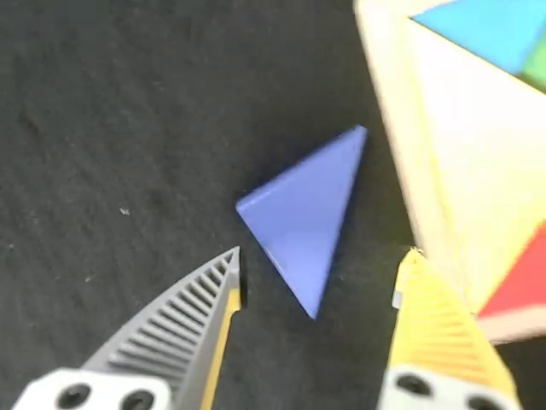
distance from camera to the surface at <218, 281>: 0.11 metres
farther item, the surface at <263, 393> vs the surface at <373, 41>: The surface at <263, 393>
the surface at <397, 77> depth estimate: 0.11 metres
